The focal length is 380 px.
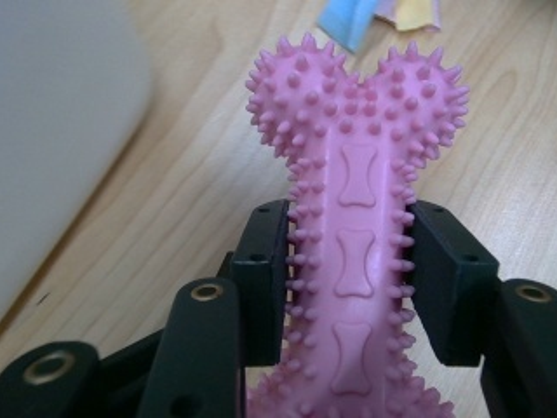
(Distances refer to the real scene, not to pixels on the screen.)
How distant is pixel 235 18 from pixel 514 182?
14.5cm

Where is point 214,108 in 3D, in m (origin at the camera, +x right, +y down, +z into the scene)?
(-0.027, -0.044, 0.167)

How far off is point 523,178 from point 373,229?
4.30 inches

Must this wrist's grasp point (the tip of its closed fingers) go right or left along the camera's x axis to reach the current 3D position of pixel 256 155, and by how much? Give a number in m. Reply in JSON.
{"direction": "left", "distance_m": 0.028}

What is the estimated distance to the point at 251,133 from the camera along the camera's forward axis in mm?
162

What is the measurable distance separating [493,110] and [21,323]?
0.207 m

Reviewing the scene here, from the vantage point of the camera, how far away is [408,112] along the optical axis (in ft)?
0.262

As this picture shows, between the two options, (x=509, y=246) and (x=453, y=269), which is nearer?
(x=453, y=269)

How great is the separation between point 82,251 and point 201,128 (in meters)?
0.068

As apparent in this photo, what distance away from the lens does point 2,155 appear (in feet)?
0.354

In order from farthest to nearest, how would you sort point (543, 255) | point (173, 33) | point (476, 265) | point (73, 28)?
point (173, 33), point (543, 255), point (73, 28), point (476, 265)

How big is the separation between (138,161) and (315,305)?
0.382 feet

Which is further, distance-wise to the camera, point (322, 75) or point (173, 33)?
point (173, 33)

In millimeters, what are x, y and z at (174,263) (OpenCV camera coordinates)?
(-40, 21, 150)

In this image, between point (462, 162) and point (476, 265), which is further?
point (462, 162)

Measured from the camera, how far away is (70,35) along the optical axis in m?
0.110

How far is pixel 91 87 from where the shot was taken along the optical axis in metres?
0.125

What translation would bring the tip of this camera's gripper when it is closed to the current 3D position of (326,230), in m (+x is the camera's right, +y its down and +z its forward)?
(-0.009, -0.003, -0.035)

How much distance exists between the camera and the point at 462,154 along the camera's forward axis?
152mm

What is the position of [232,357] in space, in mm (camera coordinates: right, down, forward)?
(-6, 21, 53)

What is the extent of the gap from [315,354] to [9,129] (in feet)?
0.323

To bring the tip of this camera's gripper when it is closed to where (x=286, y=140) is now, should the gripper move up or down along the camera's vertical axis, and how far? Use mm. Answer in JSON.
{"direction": "up", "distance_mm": 24}

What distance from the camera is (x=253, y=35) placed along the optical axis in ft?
0.580

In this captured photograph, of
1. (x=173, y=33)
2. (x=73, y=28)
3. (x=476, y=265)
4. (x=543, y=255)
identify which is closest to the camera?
(x=476, y=265)

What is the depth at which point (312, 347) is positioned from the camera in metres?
0.073

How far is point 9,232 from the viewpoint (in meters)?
0.122

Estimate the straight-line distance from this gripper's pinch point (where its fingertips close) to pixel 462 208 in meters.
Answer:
0.064
